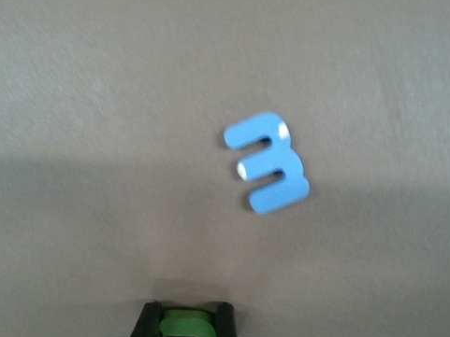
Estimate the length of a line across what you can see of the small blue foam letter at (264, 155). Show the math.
Physical span ≈ 3.6 cm
Endpoints: (250, 118), (284, 206)
Span in the image = √((284 − 250)² + (206 − 118)²) = 94 px
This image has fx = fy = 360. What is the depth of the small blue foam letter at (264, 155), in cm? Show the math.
Depth = focal length × physical span / span in the image = 360 × 3.6 / 94 = 13.8 cm
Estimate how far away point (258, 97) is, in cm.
14.4
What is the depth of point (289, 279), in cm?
15.3
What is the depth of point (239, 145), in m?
0.139
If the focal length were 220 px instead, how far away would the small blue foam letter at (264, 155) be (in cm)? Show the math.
Depth = focal length × physical span / span in the image = 220 × 3.6 / 94 = 8.4 cm
